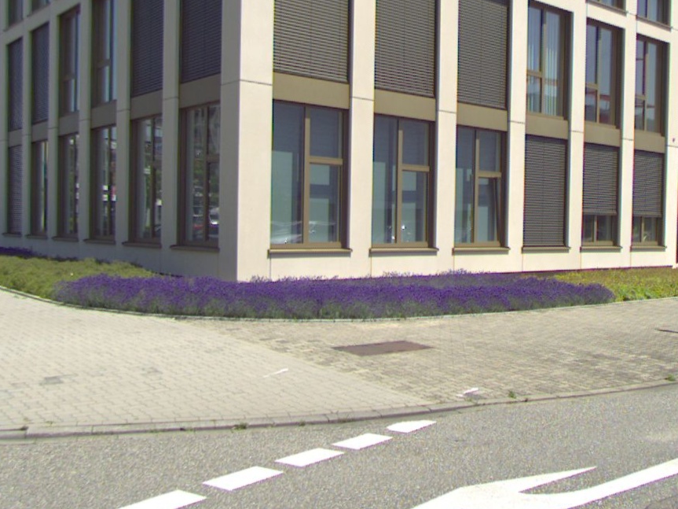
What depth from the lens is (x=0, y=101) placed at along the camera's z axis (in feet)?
93.1

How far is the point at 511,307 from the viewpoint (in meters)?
14.4

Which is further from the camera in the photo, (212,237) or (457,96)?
(457,96)

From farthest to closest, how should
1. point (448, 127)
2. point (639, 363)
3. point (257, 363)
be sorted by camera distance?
point (448, 127) > point (639, 363) > point (257, 363)

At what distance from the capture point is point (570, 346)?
35.5 feet

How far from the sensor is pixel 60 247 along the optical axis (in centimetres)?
2345

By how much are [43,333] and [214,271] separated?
595 cm

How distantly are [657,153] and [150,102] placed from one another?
16.3 m

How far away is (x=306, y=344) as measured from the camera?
10059mm

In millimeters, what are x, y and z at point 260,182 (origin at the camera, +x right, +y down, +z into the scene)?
(-1566, -1386, 15684)

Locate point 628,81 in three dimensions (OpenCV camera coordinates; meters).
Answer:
(8.91, -5.12, 23.68)

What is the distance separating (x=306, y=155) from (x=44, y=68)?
1265 cm

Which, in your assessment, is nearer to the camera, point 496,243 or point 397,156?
point 397,156

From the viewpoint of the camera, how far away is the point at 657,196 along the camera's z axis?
993 inches

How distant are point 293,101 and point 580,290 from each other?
701cm

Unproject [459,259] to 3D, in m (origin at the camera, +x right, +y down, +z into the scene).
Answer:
(3.01, 0.11, 19.27)

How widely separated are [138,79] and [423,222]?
7.85 metres

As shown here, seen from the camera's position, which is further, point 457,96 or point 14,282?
point 457,96

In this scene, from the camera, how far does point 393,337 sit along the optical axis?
1084 centimetres

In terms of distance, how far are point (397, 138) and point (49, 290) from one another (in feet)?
27.8

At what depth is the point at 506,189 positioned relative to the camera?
20531 mm

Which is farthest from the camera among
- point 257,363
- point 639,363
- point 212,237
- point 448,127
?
point 448,127

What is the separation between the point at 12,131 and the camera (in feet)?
90.5
